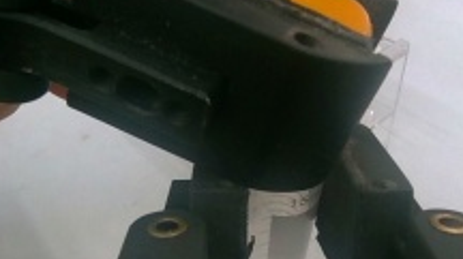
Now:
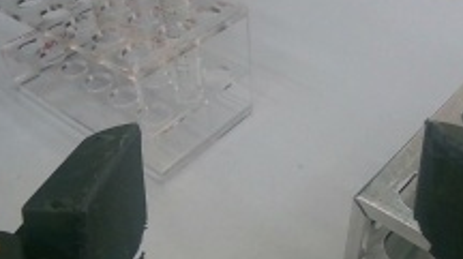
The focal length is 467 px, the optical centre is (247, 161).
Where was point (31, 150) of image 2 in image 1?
[146, 174]
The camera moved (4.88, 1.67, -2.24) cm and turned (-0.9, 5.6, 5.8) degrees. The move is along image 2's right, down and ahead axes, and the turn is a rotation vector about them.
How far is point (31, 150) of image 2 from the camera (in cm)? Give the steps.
Same point in image 1: (146, 174)
Lens distortion: small
Without the rotation = (146, 174) rotated by (0.9, -5.6, -5.8) degrees = (99, 180)
Shift in x = 99 − 31 = 68 px
Pixels from centre = 99 − 247 = -148 px
Depth = (focal length × move right − pixels from centre × move ahead) ÷ shift = (467 × 4.88 − (-148) × (-2.24)) ÷ 68 = (2278.96 − 331.52) ÷ 68 = 1947.44 ÷ 68 = 28.6 cm
